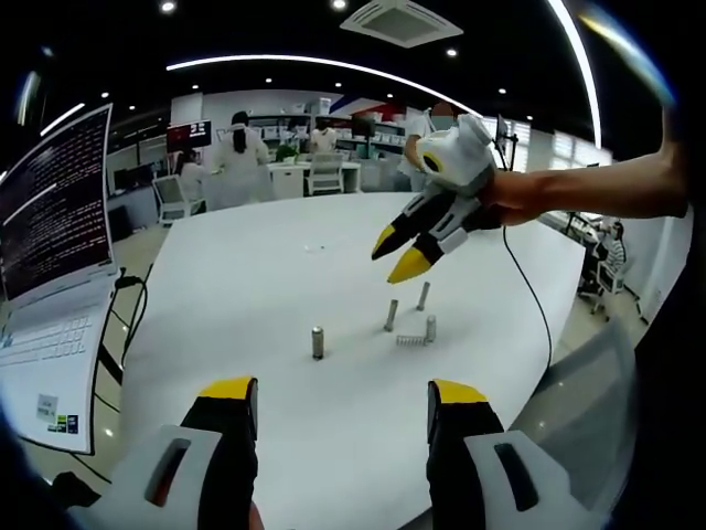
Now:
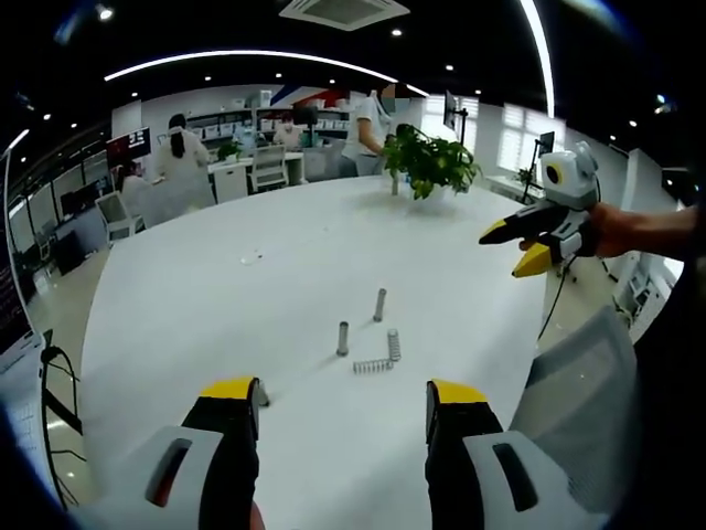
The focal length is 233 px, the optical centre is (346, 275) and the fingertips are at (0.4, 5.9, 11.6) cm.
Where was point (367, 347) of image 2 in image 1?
[409, 328]
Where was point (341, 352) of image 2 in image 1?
[387, 328]
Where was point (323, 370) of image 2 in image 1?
[370, 340]
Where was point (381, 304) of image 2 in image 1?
[424, 295]
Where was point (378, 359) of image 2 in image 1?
[419, 336]
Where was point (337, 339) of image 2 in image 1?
[386, 313]
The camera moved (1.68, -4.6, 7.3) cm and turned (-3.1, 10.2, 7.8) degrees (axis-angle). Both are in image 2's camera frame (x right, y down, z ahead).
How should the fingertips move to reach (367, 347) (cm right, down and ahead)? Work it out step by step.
Same point in image 1: (409, 328)
Lens distortion: small
Without the rotation = (409, 328) rotated by (3.1, -10.2, -7.8) degrees = (371, 308)
Disparity in y = 308 - 347 = -39 px
Pixels from centre = 308 - 275 = 33 px
Depth = (focal length * move down - pixels from centre * move ahead) / disparity = (233 * (-4.6) - 33 * 7.3) / (-39) = (-1071.8 - 240.9) / (-39) = -1312.7 / (-39) = 33.7 cm
Right of the camera: about 3.1 cm
Down from the camera: about 10.7 cm
From the fingertips = (right, down, depth) - fingertips = (3.1, 10.7, 33.7) - (0.4, 5.9, 11.6) = (2.7, 4.8, 22.1) cm
Between the fingers? no
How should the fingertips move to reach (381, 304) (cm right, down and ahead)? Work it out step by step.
Same point in image 1: (424, 295)
Lens distortion: small
Without the rotation = (424, 295) rotated by (3.1, -10.2, -7.8) degrees = (381, 274)
Disparity in y = 274 - 304 = -30 px
Pixels from centre = 274 - 275 = -1 px
Depth = (focal length * move down - pixels from centre * move ahead) / disparity = (233 * (-4.6) - (-1) * 7.3) / (-30) = (-1071.8 - (-7.3)) / (-30) = -1064.5 / (-30) = 35.5 cm
Right of the camera = (x - centre x) * depth / focal length = (381 - 346) * 35.5 / 233 = 5.3 cm
Down from the camera = (y - centre y) * depth / focal length = (304 - 275) * 35.5 / 233 = 4.4 cm
From the fingertips = (right, down, depth) - fingertips = (5.3, 4.4, 35.5) - (0.4, 5.9, 11.6) = (4.9, -1.5, 23.9) cm
Between the fingers? no
